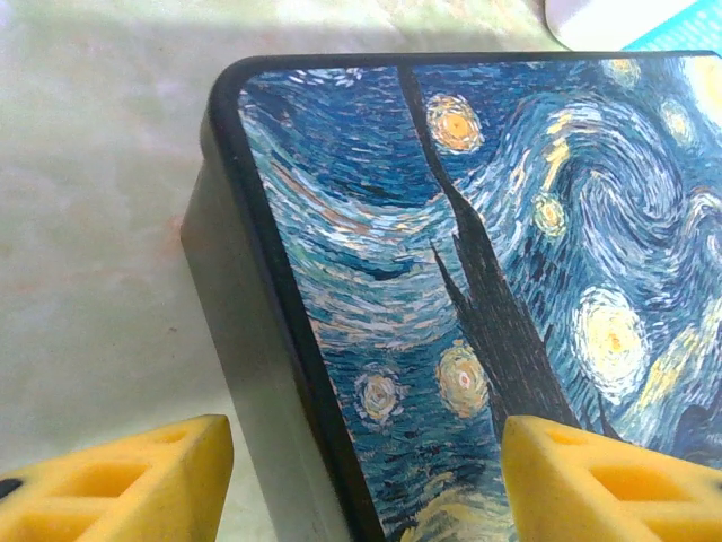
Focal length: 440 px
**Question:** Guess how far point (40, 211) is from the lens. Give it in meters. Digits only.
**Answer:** 0.140

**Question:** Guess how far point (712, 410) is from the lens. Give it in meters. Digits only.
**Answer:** 0.135

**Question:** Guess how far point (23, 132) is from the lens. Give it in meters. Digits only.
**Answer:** 0.142

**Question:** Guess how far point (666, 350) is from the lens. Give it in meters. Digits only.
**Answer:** 0.132

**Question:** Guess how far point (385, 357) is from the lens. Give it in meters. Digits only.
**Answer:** 0.089

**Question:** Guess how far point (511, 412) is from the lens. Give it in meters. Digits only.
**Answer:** 0.101

